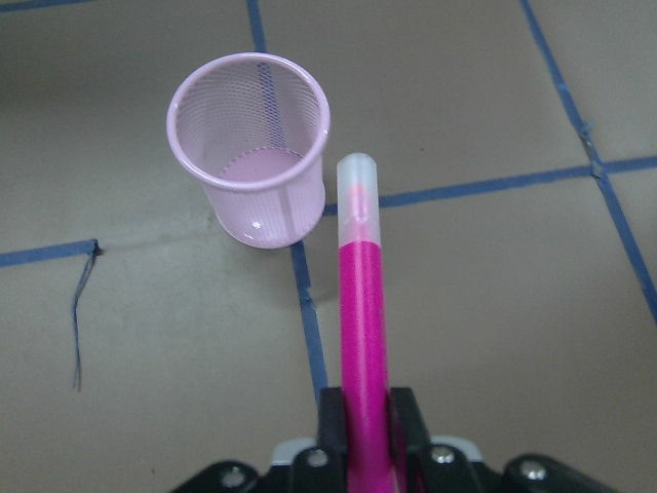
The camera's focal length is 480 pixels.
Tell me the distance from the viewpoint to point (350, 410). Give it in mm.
It's roughly 146mm from the lens.
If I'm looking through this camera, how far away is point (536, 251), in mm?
345mm, roughly.
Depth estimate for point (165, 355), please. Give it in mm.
Approximately 317mm.
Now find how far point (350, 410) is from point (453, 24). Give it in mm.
Around 381mm.
